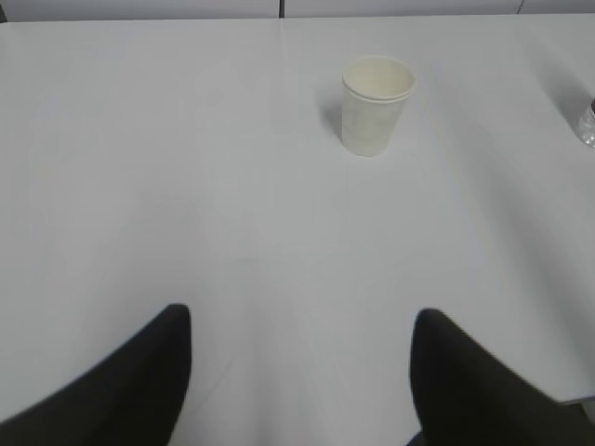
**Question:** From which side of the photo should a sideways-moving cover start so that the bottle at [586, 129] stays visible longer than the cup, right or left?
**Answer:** left

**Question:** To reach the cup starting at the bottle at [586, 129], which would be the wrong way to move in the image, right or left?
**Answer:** right

